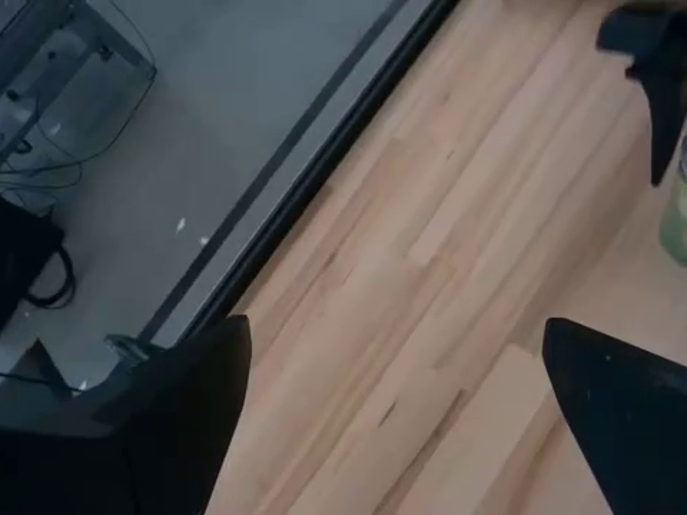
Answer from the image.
the spot at <228, 342> depth estimate - 4 in
depth of the spot at <644, 325> - 12 in
camera depth of the spot at <324, 63> - 77 in
the spot at <540, 448> distance from viewpoint - 12 in
measured depth of the spot at <410, 189> - 18 in
camera-to-spot at <195, 417> distance - 3 in
